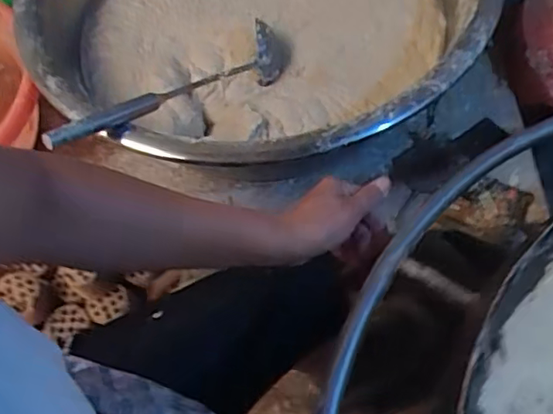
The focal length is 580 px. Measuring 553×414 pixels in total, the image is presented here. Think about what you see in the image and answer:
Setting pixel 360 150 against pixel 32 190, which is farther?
pixel 360 150

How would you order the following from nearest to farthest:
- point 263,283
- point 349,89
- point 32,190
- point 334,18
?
point 32,190, point 263,283, point 349,89, point 334,18

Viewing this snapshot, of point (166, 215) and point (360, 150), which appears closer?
point (166, 215)

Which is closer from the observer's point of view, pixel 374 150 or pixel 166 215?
pixel 166 215

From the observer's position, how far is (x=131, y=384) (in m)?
0.545

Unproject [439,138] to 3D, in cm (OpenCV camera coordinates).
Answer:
(22.4, -9.4, 80.0)

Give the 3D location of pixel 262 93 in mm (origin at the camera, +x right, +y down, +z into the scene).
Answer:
(-19, -151, 776)

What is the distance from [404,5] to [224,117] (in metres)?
0.303

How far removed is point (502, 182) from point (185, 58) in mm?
466

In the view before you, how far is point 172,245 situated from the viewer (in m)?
0.488

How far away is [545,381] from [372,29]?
552mm

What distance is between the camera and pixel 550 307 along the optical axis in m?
0.457

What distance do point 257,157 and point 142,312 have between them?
223 mm

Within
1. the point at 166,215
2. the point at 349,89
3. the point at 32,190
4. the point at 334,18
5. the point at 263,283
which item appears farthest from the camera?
the point at 334,18

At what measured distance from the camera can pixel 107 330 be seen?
64.5cm

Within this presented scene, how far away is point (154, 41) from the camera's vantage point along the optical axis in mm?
859

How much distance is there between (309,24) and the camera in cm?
85.5

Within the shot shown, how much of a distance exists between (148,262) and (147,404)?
0.462 feet

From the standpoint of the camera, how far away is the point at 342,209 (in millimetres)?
516

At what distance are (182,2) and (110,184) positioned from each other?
496mm

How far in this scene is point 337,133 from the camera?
591 mm

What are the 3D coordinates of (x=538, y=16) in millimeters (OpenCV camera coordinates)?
(369, -268, 820)

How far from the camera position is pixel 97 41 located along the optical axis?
854mm
